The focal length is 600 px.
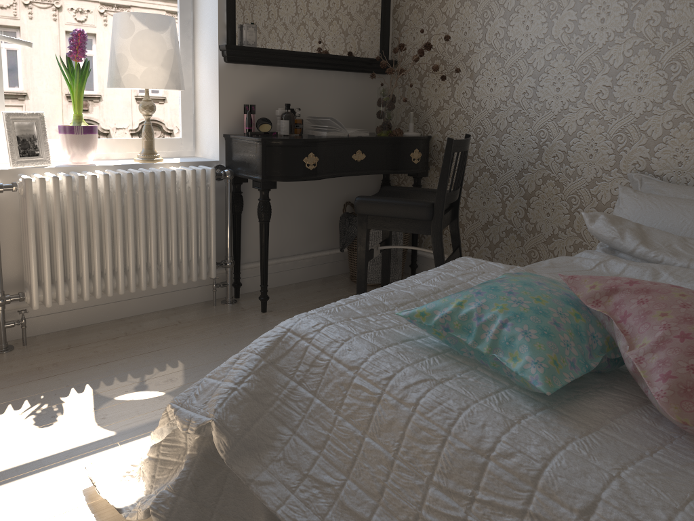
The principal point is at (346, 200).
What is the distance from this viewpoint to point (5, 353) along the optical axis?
2.30 meters

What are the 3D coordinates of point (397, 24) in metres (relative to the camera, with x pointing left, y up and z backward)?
(-0.29, 1.02, -3.48)

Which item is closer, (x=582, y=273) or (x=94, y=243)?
(x=582, y=273)

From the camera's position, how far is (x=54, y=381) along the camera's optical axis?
2084 mm

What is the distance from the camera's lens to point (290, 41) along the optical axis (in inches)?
121

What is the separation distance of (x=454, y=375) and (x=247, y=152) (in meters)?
1.88

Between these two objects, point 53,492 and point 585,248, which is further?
point 585,248

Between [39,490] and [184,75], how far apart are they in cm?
202

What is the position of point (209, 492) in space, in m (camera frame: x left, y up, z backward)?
(0.28, -0.60, -1.23)

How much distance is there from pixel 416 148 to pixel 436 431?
2.30 m

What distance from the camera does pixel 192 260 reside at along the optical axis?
8.95 feet

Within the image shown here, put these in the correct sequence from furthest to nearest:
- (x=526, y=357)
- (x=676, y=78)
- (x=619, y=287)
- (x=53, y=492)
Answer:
(x=676, y=78), (x=53, y=492), (x=619, y=287), (x=526, y=357)

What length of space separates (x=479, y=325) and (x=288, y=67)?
2.26 m

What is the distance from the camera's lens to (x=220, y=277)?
3.00 metres

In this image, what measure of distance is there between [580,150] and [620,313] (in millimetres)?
1775

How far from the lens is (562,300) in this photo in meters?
1.12

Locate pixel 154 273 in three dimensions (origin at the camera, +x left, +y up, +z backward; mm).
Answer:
(842, -321, -2613)

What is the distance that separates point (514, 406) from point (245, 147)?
2.03 meters

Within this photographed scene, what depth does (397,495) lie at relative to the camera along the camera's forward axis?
0.98 m

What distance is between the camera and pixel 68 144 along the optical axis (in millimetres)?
2525

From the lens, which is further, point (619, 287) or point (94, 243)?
point (94, 243)

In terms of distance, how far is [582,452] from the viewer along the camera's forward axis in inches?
33.2

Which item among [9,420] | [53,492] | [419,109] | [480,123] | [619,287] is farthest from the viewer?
[419,109]
